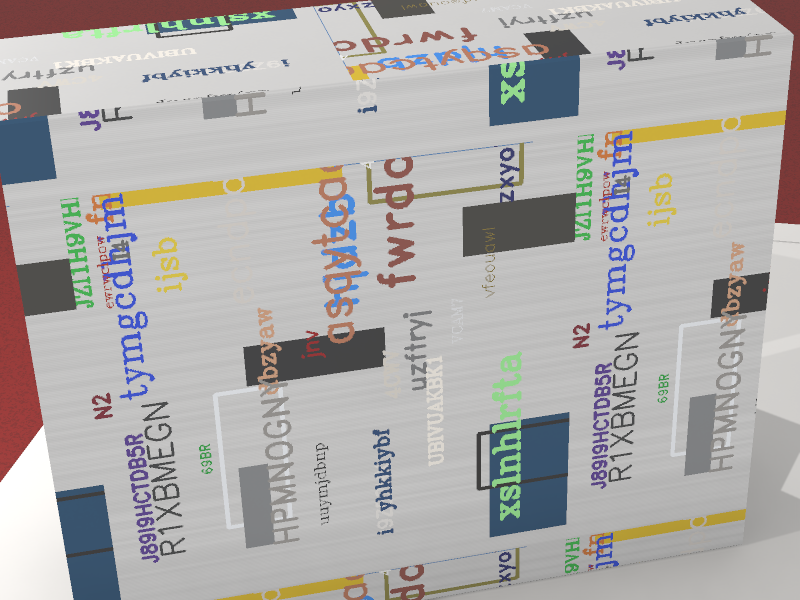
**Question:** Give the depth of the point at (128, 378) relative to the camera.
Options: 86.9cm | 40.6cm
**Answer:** 40.6cm

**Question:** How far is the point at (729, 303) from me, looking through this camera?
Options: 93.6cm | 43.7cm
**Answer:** 43.7cm

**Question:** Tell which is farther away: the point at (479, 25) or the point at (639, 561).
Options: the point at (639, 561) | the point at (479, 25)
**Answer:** the point at (639, 561)

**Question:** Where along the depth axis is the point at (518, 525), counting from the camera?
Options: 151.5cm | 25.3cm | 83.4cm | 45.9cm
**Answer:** 45.9cm

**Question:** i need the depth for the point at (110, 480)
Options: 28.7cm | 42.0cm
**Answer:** 42.0cm

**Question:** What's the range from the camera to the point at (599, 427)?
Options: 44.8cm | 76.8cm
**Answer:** 44.8cm

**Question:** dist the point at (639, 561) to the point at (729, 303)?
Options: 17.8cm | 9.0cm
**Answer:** 9.0cm

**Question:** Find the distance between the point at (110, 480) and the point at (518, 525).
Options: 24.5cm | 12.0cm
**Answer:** 12.0cm

